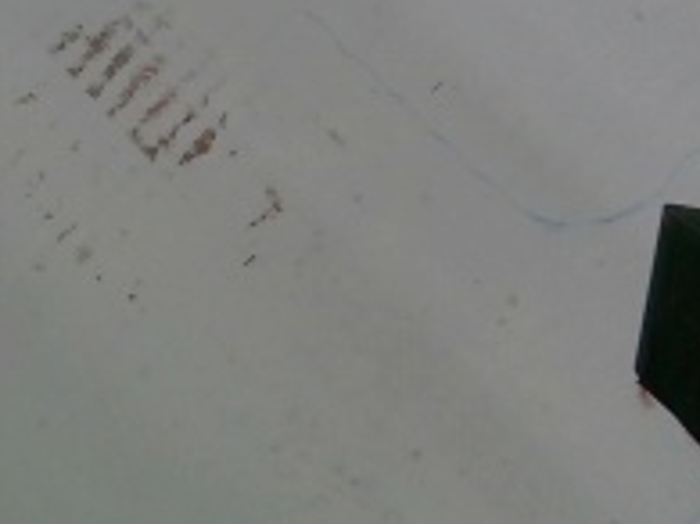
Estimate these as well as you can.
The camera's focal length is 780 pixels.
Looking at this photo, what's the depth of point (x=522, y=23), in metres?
0.273 m
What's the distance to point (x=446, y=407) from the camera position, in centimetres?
24.9 cm
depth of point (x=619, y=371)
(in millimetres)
253 mm
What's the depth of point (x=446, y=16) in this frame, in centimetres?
27.2 cm
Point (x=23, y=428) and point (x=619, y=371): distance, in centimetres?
18.5 cm
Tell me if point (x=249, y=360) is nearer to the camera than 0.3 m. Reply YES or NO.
YES
